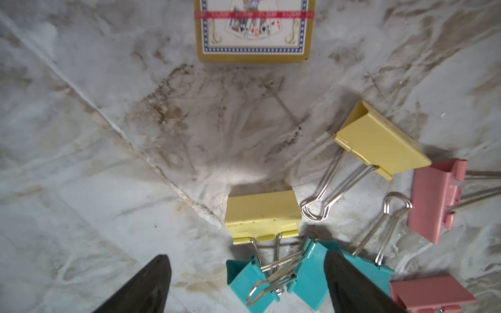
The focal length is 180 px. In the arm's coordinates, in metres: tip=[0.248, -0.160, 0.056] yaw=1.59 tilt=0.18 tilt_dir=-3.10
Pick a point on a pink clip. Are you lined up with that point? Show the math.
Pink clip: pixel (435, 188)
Where the gripper would land: (247, 229)
Offset right in the image ~ 0.124 m
Offset up in the image ~ 0.027 m
Image right, in the arm's axes = (cos(yaw), sin(yaw)) = (cos(1.59), sin(1.59)) = (-0.019, 1.000)
Image up, in the arm's axes = (-sin(yaw), cos(yaw)) = (-1.000, -0.019)
Move = offset right * image right + offset up * image up = 0.124 * (-0.019, 1.000) + 0.027 * (-1.000, -0.019) = (-0.029, 0.123) m
New position = tip + move = (0.248, -0.160) + (-0.029, 0.123) = (0.219, -0.037) m
Length of the move = sqrt((-0.029)**2 + 0.123**2) = 0.126 m
Lined up (within 0.02 m)? 0.126 >= 0.02, so no
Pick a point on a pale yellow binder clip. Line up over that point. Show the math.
Pale yellow binder clip: pixel (390, 153)
Where the gripper would land: (247, 229)
Offset right in the image ~ 0.088 m
Offset up in the image ~ 0.049 m
Image right, in the arm's axes = (cos(yaw), sin(yaw)) = (cos(1.59), sin(1.59)) = (-0.019, 1.000)
Image up, in the arm's axes = (-sin(yaw), cos(yaw)) = (-1.000, -0.019)
Move = offset right * image right + offset up * image up = 0.088 * (-0.019, 1.000) + 0.049 * (-1.000, -0.019) = (-0.051, 0.087) m
New position = tip + move = (0.248, -0.160) + (-0.051, 0.087) = (0.197, -0.073) m
Length of the move = sqrt((-0.051)**2 + 0.087**2) = 0.101 m
Lined up before the move (within 0.02 m)? 0.101 >= 0.02, so no
